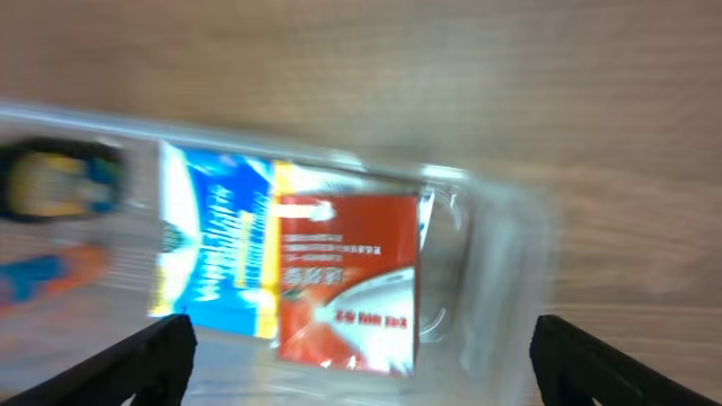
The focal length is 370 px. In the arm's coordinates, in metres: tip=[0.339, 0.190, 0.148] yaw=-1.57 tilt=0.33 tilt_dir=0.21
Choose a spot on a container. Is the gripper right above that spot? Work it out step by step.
Container: pixel (482, 292)
Where the gripper would land: (370, 257)
Gap right in the image ≈ 0.073 m
Gap up in the image ≈ -0.042 m
Image right, in the arm's axes = (cos(yaw), sin(yaw)) = (cos(-1.57), sin(-1.57)) = (0.001, -1.000)
Image up, in the arm's axes = (-sin(yaw), cos(yaw)) = (1.000, 0.001)
Move = gap right × image right + gap up × image up = 0.073 × (0.001, -1.000) + (-0.042) × (1.000, 0.001) = (-0.042, -0.073) m
New position = tip + move = (0.339, 0.190) + (-0.042, -0.073) = (0.297, 0.117) m
Length of the move = √((-0.042)² + (-0.073)²) = 0.084 m
Lined up (within 0.02 m)? 0.084 ≥ 0.02, so no
